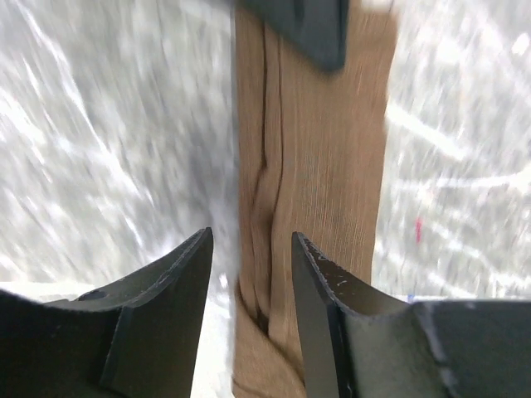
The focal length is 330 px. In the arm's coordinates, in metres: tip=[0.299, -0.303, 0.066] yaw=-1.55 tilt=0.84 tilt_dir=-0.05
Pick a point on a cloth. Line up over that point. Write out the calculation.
Cloth: at (312, 124)
Where the gripper would land: (248, 225)
Gap right in the picture ≈ 0.038 m
Gap up in the picture ≈ 0.062 m
Picture right, in the arm's axes = (cos(yaw), sin(yaw)) = (cos(-1.55), sin(-1.55)) = (0.021, -1.000)
Picture up, in the arm's axes = (-sin(yaw), cos(yaw)) = (1.000, 0.021)
Move = gap right * picture right + gap up * picture up = 0.038 * (0.021, -1.000) + 0.062 * (1.000, 0.021) = (0.063, -0.037) m
New position = tip + move = (0.299, -0.303) + (0.063, -0.037) = (0.362, -0.340) m
Distance to move = sqrt(0.063^2 + (-0.037)^2) = 0.073 m
Already lined up (within 0.02 m)? 0.073 >= 0.02, so no
